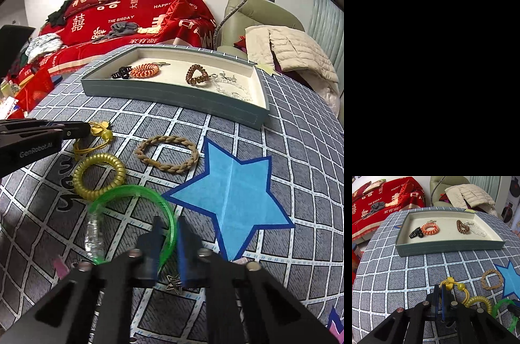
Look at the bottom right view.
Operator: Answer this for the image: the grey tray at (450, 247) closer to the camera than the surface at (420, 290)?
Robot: no
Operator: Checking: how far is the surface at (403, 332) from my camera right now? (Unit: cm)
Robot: It's 4.7 cm away.
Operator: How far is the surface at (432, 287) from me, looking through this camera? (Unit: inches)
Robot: I'd say 5.3 in.
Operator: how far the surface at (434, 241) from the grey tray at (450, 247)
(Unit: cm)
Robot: About 3.9 cm, straight-line.
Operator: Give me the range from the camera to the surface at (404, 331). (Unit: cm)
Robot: Somewhere near 4.9 cm.
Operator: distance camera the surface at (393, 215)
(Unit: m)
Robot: Depth: 0.359 m.
